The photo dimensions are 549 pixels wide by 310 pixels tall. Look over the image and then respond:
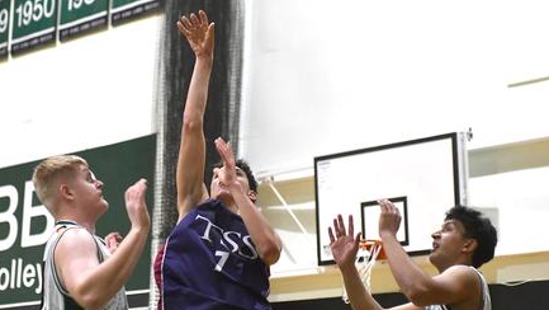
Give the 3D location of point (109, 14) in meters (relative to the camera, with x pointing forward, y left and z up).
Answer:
(12.55, 1.92, 1.64)

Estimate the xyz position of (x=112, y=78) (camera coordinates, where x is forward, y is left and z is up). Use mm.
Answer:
(12343, 1863, 881)

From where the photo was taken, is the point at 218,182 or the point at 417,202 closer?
the point at 218,182

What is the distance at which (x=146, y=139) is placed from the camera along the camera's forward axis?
1152cm

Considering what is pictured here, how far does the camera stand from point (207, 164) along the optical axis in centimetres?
1006

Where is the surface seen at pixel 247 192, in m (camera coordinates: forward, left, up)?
(5.07, 0.13, -0.18)

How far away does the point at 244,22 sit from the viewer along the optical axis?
1080 centimetres

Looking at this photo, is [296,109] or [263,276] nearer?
[263,276]

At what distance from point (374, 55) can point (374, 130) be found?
71 centimetres

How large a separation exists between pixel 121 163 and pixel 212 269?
7139mm

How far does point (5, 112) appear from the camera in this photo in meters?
13.5

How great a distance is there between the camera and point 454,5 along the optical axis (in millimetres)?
9404

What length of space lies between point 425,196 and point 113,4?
519 cm

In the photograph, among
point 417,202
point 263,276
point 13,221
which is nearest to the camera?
point 263,276

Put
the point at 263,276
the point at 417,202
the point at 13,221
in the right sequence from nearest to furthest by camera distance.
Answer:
the point at 263,276 → the point at 417,202 → the point at 13,221

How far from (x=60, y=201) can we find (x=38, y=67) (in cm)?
903

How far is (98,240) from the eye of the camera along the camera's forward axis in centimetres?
450

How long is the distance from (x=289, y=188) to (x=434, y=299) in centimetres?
584

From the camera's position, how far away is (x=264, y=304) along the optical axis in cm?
488

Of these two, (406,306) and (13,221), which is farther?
(13,221)

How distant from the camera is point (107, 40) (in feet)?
41.2

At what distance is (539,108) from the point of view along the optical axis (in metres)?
8.73

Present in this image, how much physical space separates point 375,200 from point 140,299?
316 cm
